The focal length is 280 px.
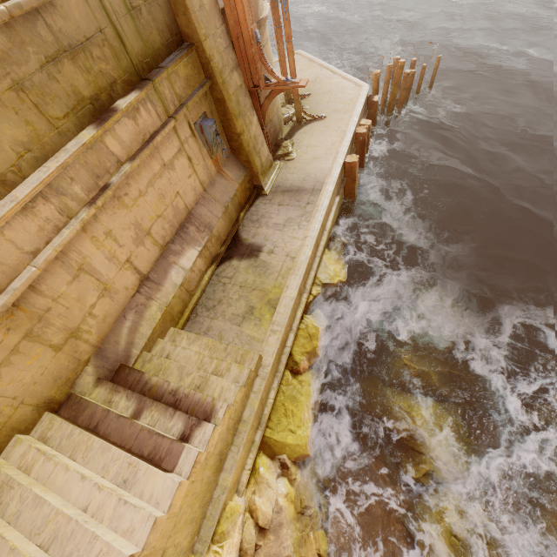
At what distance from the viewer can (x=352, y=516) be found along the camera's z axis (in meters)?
5.51

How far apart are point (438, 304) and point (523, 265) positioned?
3339 mm

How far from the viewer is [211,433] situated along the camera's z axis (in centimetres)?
418

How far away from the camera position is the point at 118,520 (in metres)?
3.29

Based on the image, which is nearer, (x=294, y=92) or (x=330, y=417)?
(x=330, y=417)

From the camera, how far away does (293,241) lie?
7.39m

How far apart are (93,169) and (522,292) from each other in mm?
10765

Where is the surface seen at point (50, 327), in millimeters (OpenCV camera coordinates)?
(-3522, 758, 4293)

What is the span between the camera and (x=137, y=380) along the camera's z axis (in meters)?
5.05

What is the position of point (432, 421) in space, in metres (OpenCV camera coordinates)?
(3.39, 3.14, 6.11)

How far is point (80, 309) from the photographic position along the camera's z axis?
15.4 ft

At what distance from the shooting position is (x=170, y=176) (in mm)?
6004

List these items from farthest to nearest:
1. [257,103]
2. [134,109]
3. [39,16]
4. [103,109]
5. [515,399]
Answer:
[257,103] → [515,399] → [134,109] → [103,109] → [39,16]

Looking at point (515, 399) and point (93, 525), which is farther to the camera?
point (515, 399)

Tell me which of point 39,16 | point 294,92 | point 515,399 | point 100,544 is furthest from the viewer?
point 294,92

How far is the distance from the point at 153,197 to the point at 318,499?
698 cm

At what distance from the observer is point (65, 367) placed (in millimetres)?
4633

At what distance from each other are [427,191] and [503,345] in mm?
6250

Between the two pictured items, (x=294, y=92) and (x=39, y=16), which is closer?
(x=39, y=16)

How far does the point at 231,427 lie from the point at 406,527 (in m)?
3.85

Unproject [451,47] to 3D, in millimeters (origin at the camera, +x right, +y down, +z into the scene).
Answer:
(10400, -13910, 16766)

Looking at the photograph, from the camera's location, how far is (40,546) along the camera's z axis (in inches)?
122

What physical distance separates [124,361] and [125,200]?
9.98 feet
